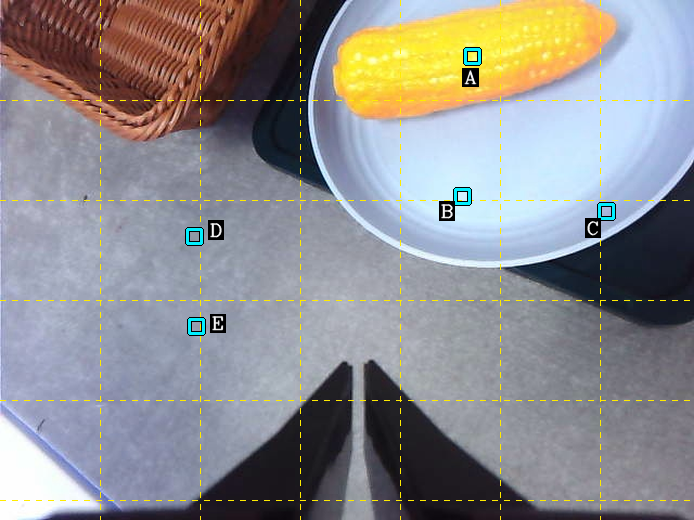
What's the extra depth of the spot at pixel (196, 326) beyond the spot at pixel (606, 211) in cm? I'd say 8.1 centimeters.
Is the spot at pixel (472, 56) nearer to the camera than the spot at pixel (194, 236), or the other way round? That's the spot at pixel (472, 56).
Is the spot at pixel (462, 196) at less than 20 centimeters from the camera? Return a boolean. false
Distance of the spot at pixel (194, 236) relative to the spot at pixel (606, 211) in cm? Around 24.0 centimeters.
